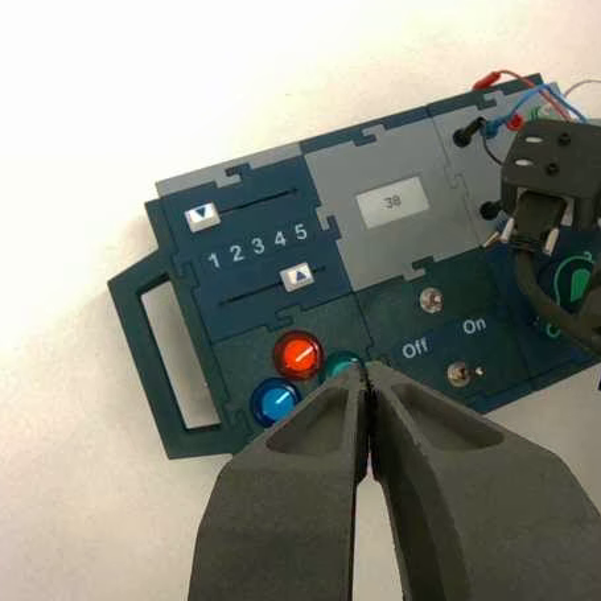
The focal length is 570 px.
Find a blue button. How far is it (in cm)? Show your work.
Position in the image: (275, 399)
Endpoints: (254, 418), (290, 383)
Apparent span = sqrt((290 - 254)**2 + (418 - 383)**2) = 50 px
Physical span ~ 3.1 cm
Depth = focal length * physical span / apparent span = 570 * 3.1 / 50 = 35.3 cm
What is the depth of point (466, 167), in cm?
41.3
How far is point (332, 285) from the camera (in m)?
0.38
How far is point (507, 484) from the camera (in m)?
0.08
